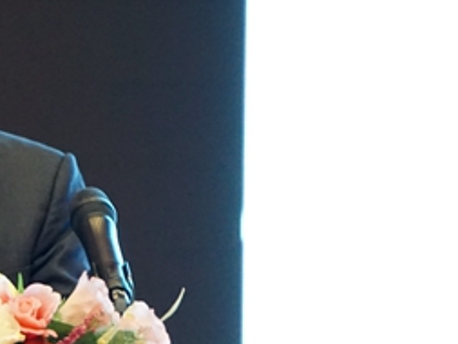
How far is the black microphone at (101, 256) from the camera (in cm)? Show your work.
Edges: (81, 189), (131, 304)
Physical size parallel to the image plane ≈ 13.3 cm
Size in pixels = √((131 − 81)² + (304 − 189)²) = 125 px
Focal length ≈ 8180 px
Distance = focal length × physical size ÷ size in pixels = 8180 × 13.3 ÷ 125 = 870.4 cm
